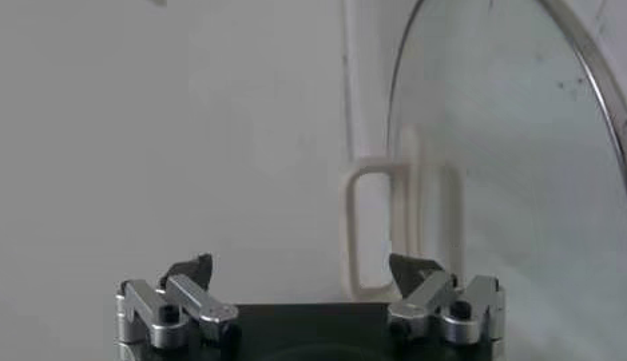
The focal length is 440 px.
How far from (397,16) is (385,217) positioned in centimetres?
20.2

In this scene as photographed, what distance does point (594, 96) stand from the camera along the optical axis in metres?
0.157

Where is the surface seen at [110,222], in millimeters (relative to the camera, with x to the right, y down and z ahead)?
(-298, 62, 624)

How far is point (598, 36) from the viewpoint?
15.2 cm

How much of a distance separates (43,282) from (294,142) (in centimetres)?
43.2

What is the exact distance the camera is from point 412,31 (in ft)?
1.078

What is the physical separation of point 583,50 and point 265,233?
531mm

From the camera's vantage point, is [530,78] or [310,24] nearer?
[530,78]

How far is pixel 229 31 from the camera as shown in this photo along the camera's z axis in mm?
587

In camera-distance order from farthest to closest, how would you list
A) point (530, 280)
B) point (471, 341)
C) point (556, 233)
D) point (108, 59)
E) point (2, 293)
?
1. point (2, 293)
2. point (108, 59)
3. point (530, 280)
4. point (556, 233)
5. point (471, 341)

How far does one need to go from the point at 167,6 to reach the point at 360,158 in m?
0.332

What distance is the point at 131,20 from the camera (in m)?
0.572

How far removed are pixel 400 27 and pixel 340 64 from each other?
0.834ft

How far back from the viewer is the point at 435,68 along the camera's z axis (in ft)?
0.959

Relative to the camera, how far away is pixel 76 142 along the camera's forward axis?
0.597m

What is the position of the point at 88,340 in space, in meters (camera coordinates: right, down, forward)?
(-0.345, 0.245, 0.657)

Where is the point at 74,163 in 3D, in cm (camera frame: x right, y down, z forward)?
(-34.4, -2.4, 60.3)

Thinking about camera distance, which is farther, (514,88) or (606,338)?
(514,88)

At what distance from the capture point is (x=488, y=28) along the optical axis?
8.68 inches

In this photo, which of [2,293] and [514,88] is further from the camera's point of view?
[2,293]

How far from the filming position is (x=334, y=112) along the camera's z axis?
62.3 cm

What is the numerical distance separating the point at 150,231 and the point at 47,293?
187 millimetres

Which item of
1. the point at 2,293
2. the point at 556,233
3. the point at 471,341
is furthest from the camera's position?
the point at 2,293
